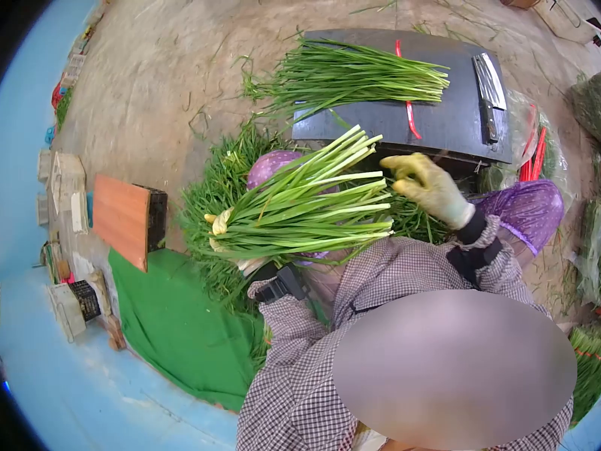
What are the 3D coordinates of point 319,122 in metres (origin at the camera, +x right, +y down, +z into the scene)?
(0.042, -0.258, 0.536)

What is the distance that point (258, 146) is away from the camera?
0.850 metres

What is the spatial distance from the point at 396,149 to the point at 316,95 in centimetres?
24.2

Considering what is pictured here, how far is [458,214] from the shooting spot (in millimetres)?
289

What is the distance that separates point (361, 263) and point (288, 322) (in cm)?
17.9

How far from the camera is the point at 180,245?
1072mm

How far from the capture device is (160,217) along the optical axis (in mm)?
1008

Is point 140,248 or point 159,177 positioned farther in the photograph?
point 159,177

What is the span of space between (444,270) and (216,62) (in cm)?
126.9

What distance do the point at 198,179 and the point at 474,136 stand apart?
109.4cm

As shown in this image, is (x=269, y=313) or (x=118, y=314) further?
(x=118, y=314)

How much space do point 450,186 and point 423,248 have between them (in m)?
0.168

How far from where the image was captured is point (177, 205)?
106.2cm

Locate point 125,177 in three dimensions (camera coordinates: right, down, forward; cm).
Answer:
(-111.7, -29.9, 112.5)

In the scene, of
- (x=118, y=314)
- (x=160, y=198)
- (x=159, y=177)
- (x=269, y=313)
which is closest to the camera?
(x=269, y=313)

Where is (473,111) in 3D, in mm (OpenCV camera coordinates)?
(430, -296, 409)

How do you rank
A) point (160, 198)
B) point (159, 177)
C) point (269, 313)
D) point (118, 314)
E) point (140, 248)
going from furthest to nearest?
1. point (118, 314)
2. point (159, 177)
3. point (160, 198)
4. point (140, 248)
5. point (269, 313)

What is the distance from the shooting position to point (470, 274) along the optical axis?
12.48 inches

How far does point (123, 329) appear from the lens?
131.4cm

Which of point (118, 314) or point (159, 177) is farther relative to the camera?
point (118, 314)

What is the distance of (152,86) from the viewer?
3.261 ft

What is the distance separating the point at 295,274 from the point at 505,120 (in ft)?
2.149

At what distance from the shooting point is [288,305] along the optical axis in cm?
40.8
